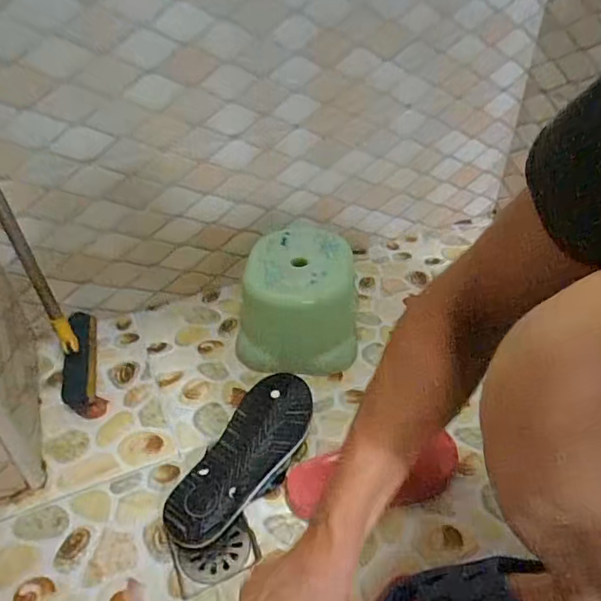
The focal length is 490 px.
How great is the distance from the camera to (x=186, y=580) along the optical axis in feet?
1.875

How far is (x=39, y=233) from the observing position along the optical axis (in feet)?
2.597

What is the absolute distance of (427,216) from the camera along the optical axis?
113.7cm

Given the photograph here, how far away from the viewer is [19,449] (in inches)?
24.38

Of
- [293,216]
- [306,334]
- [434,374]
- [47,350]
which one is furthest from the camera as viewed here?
[293,216]

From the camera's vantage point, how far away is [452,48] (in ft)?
2.926

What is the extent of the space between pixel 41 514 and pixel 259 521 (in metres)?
0.280

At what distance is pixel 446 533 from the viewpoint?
0.600 meters

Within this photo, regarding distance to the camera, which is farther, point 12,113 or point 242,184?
point 242,184

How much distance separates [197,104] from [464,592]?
742 millimetres

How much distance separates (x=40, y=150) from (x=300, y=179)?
1.442 feet

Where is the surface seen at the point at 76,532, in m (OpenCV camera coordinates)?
(-0.277, 0.288, 0.611)

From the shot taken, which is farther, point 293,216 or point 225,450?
point 293,216

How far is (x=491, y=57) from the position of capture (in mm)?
956

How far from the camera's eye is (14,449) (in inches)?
24.09

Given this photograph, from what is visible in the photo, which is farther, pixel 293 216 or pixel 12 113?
pixel 293 216

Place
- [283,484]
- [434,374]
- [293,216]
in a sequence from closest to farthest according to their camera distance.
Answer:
1. [434,374]
2. [283,484]
3. [293,216]

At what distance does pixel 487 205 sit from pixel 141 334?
0.851 meters

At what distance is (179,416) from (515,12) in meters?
0.991

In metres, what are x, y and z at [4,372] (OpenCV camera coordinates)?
(-0.376, 0.092, 0.628)

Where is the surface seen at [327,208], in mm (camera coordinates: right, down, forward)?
(55, -187, 998)

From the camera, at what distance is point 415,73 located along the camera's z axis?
890 millimetres

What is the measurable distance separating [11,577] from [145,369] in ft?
1.127
